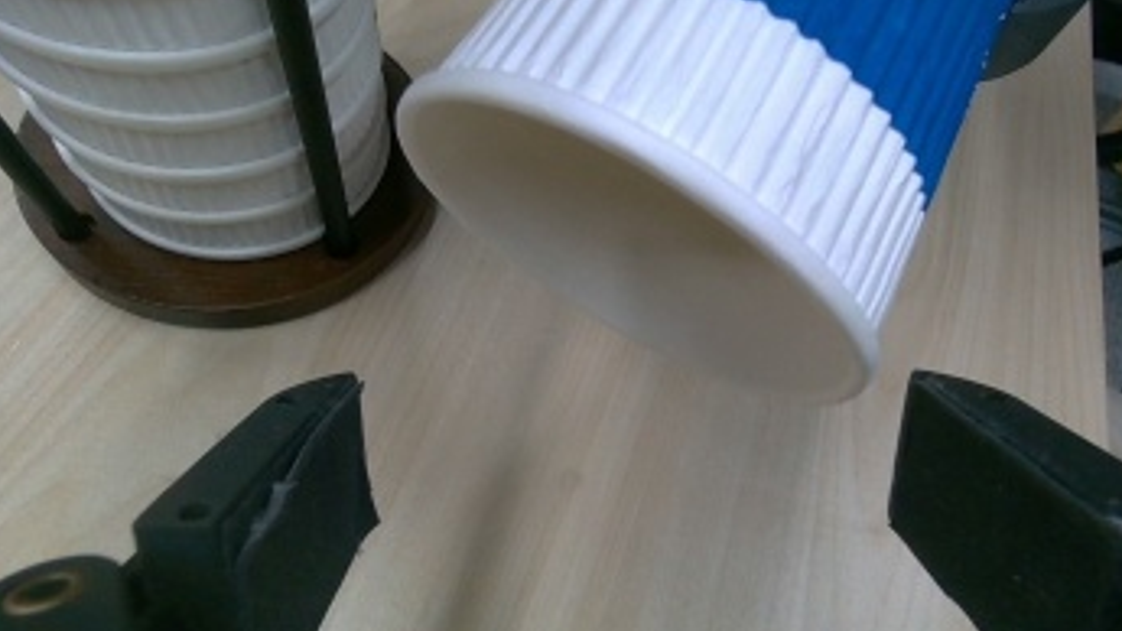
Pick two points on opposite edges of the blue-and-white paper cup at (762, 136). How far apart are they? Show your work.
Physical size ≈ 5.7 cm
Edges: (474, 30), (929, 198)
Apparent size = √((929 − 474)² + (198 − 30)²) = 485 px
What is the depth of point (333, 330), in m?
0.185
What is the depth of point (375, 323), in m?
0.188
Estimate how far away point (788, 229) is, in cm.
6.9
